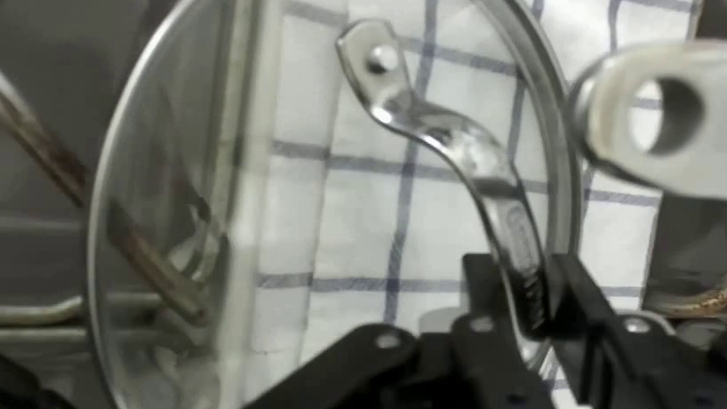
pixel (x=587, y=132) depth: 3.6 inches
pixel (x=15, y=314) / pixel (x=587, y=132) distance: 5.7 inches
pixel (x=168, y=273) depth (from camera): 5.9 inches
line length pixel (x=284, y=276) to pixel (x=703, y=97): 4.9 inches
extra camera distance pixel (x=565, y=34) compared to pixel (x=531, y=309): 2.5 inches
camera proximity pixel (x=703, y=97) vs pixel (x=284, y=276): Pixel (x=703, y=97)
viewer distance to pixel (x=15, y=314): 6.6 inches
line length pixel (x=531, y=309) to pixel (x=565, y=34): 4.3 inches
